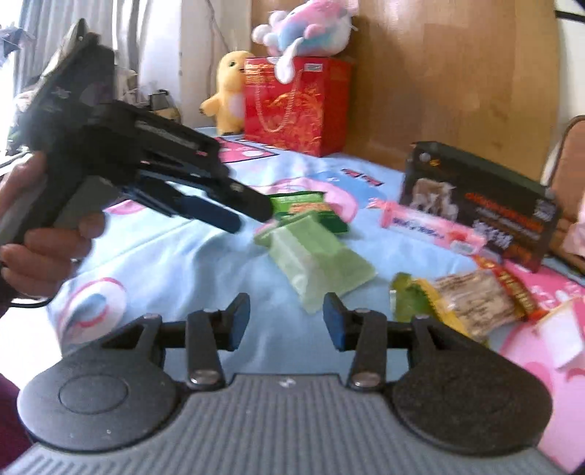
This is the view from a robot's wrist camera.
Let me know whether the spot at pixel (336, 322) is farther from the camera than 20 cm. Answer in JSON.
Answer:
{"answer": false}
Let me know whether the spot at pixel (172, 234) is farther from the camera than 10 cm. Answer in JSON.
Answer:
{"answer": true}
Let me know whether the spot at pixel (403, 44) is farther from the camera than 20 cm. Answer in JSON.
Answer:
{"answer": true}
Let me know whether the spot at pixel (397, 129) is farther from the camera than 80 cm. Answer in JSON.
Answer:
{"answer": false}
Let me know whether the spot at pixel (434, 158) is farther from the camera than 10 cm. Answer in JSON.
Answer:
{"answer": true}
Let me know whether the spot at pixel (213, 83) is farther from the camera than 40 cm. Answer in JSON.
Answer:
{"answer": true}
